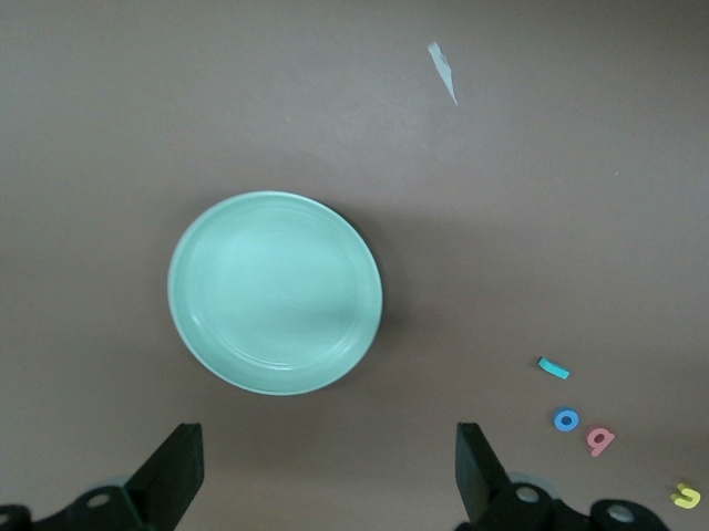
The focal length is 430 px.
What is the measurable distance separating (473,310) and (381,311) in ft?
0.299

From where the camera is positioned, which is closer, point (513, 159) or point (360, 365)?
point (513, 159)

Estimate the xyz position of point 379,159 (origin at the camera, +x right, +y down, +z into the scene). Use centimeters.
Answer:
(2.0, -10.1, 39.2)

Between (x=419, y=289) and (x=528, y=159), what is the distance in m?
0.156

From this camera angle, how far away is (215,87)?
380 millimetres

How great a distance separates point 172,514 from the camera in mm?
126

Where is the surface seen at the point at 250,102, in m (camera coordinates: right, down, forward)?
(-0.096, -0.150, 0.382)

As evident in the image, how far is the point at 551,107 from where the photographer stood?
37.8 centimetres

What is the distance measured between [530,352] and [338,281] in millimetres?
208

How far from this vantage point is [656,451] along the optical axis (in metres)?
0.460

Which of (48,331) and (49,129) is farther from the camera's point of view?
(48,331)

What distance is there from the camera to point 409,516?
48.7cm

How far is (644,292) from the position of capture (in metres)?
0.417

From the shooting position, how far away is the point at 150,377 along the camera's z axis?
17.74 inches

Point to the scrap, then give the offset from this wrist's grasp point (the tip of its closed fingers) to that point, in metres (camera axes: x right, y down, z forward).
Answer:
[445,71], offset (0.087, -0.236, 0.209)

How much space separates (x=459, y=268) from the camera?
0.415 metres

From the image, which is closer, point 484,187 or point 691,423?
point 484,187

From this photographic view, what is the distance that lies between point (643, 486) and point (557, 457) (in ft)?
0.342
